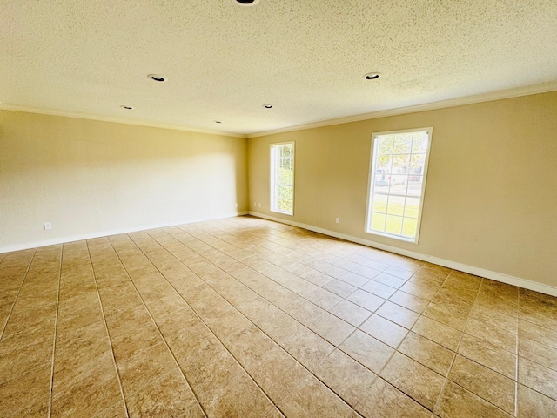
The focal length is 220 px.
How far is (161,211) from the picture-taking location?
550cm

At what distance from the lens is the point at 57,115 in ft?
13.2

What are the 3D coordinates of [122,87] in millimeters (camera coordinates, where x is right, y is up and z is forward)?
(-1972, 1533, 2824)

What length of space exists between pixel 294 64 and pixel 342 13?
78 centimetres

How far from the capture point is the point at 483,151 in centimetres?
301

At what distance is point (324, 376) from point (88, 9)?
2940 mm

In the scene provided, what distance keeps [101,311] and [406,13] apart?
365 centimetres

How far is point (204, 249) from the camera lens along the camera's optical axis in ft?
13.4

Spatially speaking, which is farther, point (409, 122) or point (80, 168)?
point (80, 168)

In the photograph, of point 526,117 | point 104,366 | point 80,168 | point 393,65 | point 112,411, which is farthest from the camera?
point 80,168

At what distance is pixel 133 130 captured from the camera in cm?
488

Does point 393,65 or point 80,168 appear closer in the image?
point 393,65

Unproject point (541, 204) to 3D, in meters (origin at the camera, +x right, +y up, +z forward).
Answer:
(3.17, 0.06, 2.69)

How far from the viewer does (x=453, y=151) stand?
3250 millimetres

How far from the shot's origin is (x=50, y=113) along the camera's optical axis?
13.0 feet

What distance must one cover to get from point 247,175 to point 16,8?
223 inches

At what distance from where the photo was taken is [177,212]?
5773mm

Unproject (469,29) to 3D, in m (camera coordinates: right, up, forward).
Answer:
(1.37, 1.29, 1.61)

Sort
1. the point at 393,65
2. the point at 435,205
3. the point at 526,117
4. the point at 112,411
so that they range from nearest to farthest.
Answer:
the point at 112,411, the point at 393,65, the point at 526,117, the point at 435,205

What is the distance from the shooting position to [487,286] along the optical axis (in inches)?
115

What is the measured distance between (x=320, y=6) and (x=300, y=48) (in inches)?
19.5

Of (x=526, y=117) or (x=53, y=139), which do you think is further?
(x=53, y=139)

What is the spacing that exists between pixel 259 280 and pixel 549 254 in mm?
3541
